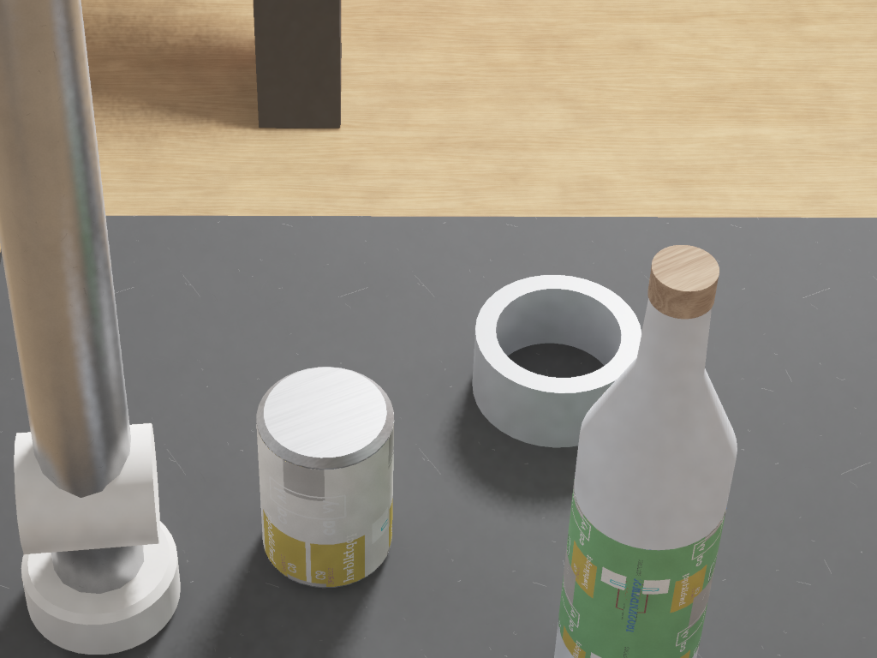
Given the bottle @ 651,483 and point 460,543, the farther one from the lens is point 460,543.
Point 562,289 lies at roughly 1249 mm from the camera.
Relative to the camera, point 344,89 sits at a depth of 2601 mm.
